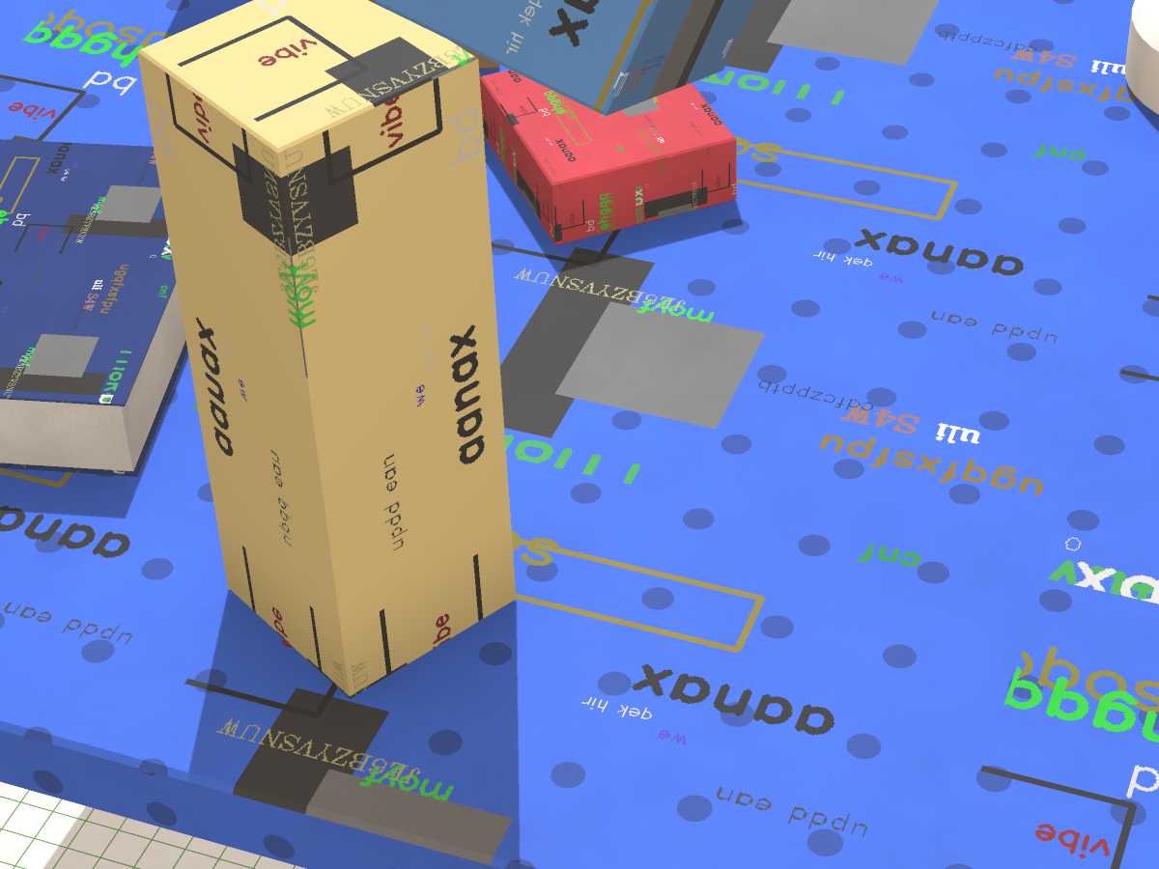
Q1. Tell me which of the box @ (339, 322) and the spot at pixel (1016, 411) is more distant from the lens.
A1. It's the spot at pixel (1016, 411).

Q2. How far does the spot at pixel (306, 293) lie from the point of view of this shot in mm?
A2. About 713 mm from the camera.

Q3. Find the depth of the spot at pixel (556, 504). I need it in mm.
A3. Its depth is about 881 mm.

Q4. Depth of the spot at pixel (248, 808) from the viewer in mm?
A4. Roughly 791 mm.

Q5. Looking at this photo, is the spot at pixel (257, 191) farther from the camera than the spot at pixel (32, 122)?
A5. no

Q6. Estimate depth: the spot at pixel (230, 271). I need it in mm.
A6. Estimated at 739 mm.

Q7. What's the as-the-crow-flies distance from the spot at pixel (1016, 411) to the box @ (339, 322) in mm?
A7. Around 287 mm.

